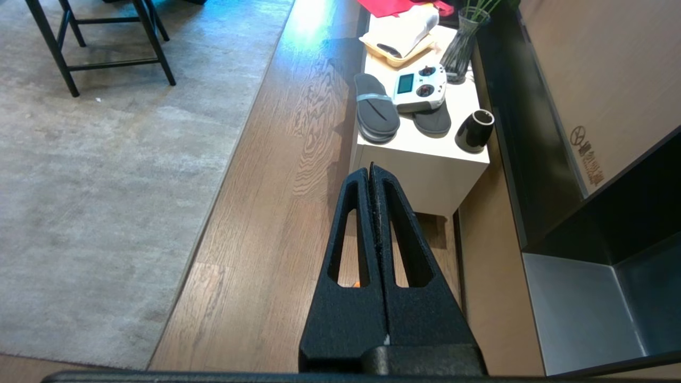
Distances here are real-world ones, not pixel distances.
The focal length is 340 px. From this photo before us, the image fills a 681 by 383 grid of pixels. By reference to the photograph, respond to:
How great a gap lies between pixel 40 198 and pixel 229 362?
35.34 inches

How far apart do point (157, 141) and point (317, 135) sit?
2.162 ft

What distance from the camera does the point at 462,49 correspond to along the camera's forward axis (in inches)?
43.49

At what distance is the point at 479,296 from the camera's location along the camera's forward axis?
102.8cm

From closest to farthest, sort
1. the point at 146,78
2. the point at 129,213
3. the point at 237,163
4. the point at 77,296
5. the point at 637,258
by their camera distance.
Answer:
the point at 637,258
the point at 77,296
the point at 129,213
the point at 237,163
the point at 146,78

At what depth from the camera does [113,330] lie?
0.966 meters

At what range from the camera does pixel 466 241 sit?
3.829 ft

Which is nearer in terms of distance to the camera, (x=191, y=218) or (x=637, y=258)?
(x=637, y=258)

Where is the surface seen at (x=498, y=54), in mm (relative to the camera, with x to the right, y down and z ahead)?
(537, -463, 1151)

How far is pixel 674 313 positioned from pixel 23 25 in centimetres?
275.9

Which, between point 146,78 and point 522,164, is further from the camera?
point 146,78

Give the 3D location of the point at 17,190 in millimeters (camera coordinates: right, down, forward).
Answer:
(-1143, 0, 1197)

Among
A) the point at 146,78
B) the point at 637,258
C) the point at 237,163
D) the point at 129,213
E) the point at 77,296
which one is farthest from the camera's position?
the point at 146,78

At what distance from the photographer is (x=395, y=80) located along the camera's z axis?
1126mm

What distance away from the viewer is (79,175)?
1.256 m

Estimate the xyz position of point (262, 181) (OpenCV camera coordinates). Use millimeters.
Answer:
(-306, -35, 1331)

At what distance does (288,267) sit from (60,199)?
846mm

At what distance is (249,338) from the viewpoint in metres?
1.002

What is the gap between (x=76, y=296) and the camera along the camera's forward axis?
39.95 inches

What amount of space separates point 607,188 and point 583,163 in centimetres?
8.4

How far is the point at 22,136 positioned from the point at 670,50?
6.419 ft

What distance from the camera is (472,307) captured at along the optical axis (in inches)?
41.56

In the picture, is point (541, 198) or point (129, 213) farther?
point (129, 213)
